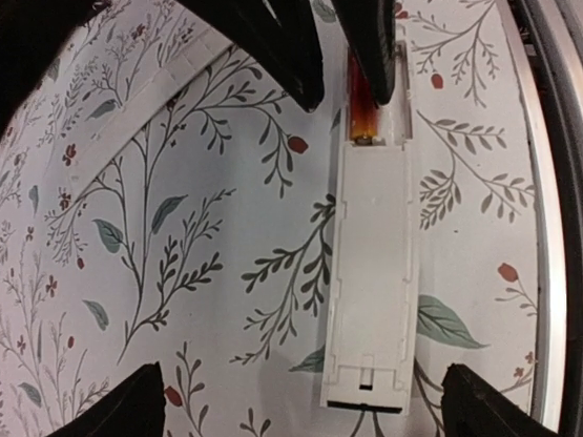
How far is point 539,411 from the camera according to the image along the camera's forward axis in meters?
0.099

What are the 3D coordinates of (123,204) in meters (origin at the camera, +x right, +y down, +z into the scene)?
(-0.095, -0.007, 0.189)

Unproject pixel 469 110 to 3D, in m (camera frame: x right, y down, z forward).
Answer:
(0.075, -0.045, 0.135)

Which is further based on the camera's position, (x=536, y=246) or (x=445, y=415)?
(x=536, y=246)

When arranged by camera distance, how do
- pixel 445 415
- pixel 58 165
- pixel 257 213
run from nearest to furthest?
pixel 445 415
pixel 257 213
pixel 58 165

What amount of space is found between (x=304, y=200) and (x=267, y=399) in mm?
86

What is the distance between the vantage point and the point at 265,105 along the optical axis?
170 millimetres

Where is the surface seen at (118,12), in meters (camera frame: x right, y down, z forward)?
(-0.152, -0.177, 0.251)

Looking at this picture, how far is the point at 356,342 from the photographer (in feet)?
0.354

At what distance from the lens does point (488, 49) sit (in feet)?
0.449

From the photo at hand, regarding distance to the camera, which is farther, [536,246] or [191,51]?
[191,51]

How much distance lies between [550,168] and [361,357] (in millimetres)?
106

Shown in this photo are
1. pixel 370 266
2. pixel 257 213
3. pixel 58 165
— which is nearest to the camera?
pixel 370 266

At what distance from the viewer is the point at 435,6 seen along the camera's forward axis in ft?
0.495

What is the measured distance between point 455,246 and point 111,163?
0.193 meters

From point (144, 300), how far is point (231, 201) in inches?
2.70

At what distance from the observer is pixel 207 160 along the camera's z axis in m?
0.174

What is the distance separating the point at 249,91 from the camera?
175 millimetres

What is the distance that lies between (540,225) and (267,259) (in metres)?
0.113

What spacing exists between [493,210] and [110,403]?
0.140 m

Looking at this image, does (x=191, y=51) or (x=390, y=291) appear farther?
(x=191, y=51)

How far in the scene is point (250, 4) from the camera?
91mm

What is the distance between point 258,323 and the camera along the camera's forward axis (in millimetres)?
146
